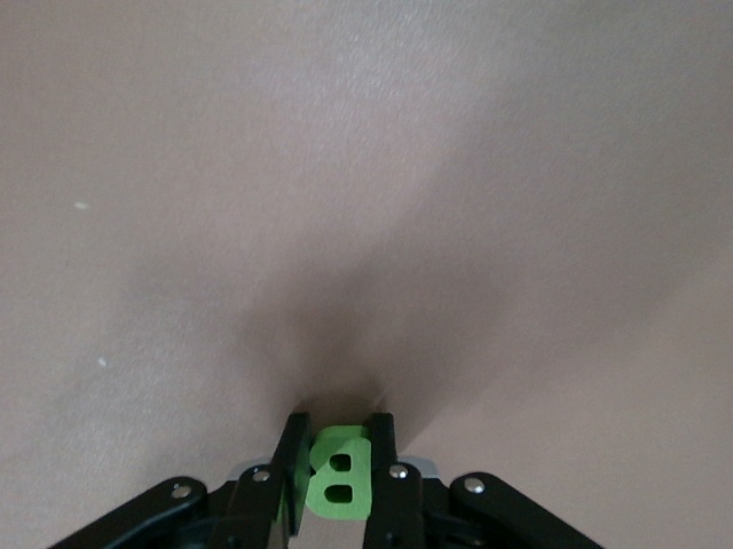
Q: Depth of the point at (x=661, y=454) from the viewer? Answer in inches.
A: 6.6 in
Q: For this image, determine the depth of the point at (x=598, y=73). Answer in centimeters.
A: 14.5 cm
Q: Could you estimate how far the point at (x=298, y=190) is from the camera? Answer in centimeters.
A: 14.5 cm
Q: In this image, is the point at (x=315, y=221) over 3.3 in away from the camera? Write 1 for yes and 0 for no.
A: 1
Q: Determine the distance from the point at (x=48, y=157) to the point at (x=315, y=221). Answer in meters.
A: 0.087 m
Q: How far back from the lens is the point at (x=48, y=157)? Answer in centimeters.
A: 14.0 cm
